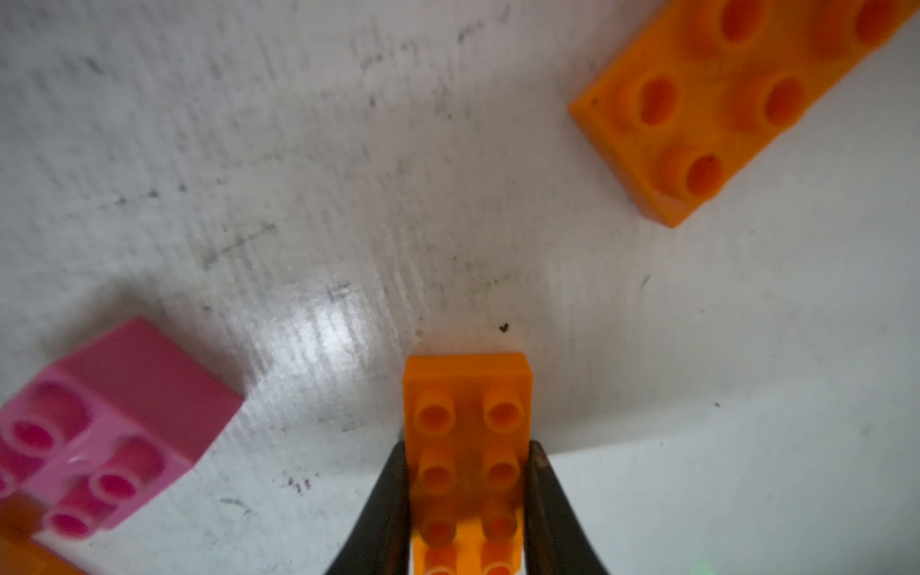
> Taking max over x of the image's centre point and the studs-up orange brick near (717,78), which would be picked, the object or the centre?
The object.
> If the studs-up orange brick near (717,78) slid a bit rightward in the camera's view, would the room between it and the gripper become larger or smaller?
Larger.
> Seen from the wrist camera, if a straight sideways move brings the gripper against the pink square brick near (113,422), which side of the pink square brick near (113,422), left or right, stays untouched?
Left.
> If the pink square brick near (113,422) were moved to the opposite side of the gripper, would it then be to the left of the gripper from the camera's view?
No.
